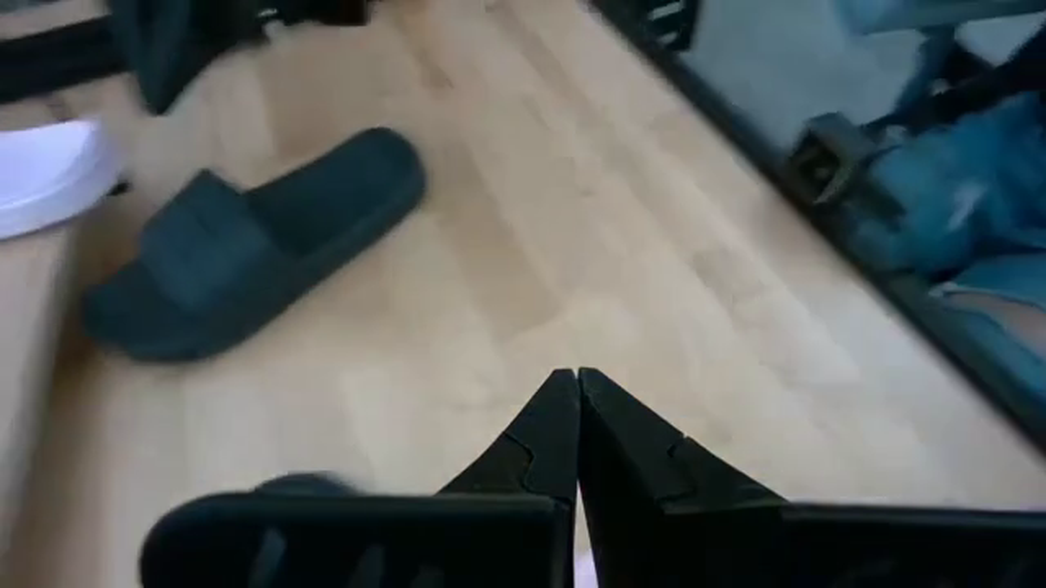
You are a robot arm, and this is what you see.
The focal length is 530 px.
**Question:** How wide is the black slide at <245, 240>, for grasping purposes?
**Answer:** Approx. 9.8 cm

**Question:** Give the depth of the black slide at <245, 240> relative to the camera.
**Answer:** Approx. 31.1 cm

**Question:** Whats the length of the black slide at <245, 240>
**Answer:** Approx. 22.8 cm

